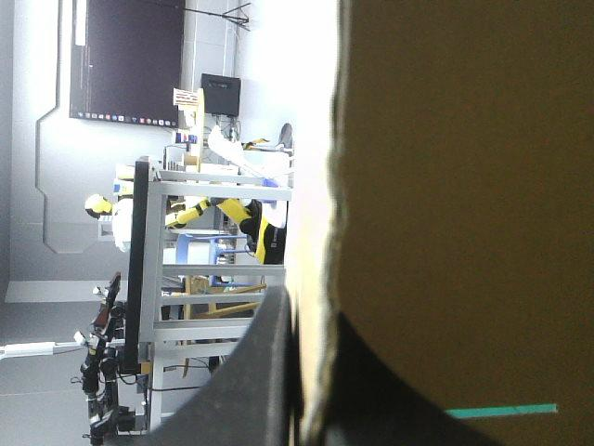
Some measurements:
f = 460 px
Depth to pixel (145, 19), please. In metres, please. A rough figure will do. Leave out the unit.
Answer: 5.23
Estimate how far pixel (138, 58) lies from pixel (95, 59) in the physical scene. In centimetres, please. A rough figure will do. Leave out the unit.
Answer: 45
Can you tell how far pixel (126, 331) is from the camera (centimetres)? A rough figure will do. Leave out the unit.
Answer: 170
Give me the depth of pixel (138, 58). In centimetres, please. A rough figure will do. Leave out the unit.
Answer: 520
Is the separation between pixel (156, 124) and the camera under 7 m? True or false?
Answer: True.
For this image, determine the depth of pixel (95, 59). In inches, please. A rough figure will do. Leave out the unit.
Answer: 200
